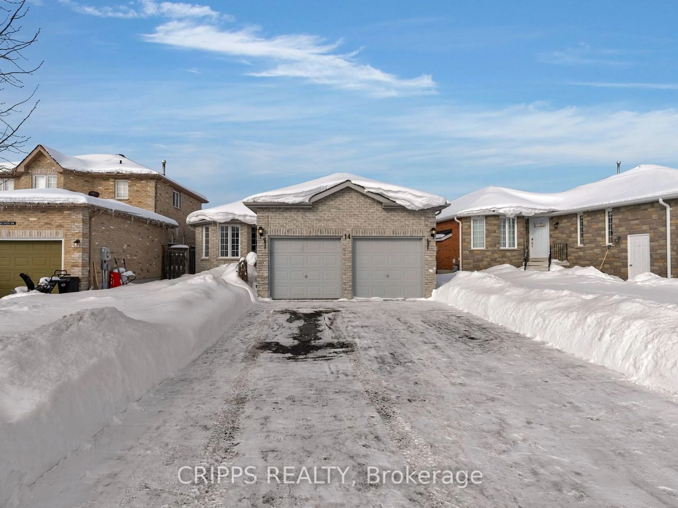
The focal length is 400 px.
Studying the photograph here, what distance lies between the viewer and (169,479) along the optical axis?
2.91m

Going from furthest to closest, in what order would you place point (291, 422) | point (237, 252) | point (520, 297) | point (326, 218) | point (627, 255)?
point (237, 252) → point (627, 255) → point (326, 218) → point (520, 297) → point (291, 422)

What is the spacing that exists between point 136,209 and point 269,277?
32.4 ft

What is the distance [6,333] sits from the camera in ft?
19.5

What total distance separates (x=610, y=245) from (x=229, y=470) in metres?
20.4

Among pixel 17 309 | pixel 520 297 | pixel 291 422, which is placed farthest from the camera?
pixel 520 297

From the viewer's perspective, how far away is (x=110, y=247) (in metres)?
17.4

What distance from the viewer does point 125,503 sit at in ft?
8.57

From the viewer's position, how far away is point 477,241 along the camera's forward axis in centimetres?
2204

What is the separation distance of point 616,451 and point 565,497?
39.8 inches

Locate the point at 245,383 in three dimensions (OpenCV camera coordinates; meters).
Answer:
(-1.21, 1.69, 5.15)

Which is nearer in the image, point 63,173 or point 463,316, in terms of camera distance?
point 463,316

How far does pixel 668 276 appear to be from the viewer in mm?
15920

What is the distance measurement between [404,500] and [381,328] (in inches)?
245

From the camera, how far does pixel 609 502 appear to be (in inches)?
105

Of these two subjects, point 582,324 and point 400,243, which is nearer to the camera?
point 582,324

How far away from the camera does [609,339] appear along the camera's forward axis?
607cm

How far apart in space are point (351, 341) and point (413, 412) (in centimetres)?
349

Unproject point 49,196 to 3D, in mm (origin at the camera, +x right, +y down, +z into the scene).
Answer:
(-11383, -2269, 15388)

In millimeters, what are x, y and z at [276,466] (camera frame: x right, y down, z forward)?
(-484, 1652, 3072)

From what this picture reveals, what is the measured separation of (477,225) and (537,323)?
14.8 meters

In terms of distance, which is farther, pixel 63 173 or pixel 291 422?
pixel 63 173

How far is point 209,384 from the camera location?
510 cm
